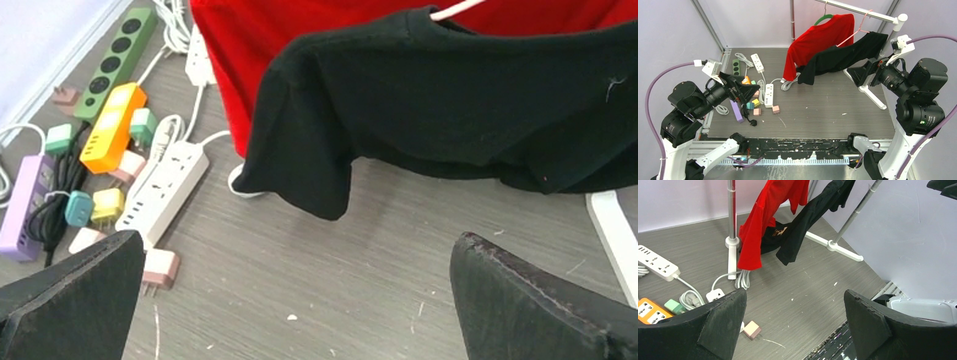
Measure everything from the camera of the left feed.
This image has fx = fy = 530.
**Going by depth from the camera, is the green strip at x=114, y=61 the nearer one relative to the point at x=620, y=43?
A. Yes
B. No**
B

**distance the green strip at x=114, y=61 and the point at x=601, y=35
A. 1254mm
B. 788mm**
B

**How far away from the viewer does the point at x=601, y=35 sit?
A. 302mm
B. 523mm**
A

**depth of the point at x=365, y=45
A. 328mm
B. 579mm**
A

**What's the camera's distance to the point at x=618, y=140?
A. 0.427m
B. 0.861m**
A

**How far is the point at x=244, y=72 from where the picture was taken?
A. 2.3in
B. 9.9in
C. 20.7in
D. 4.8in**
C

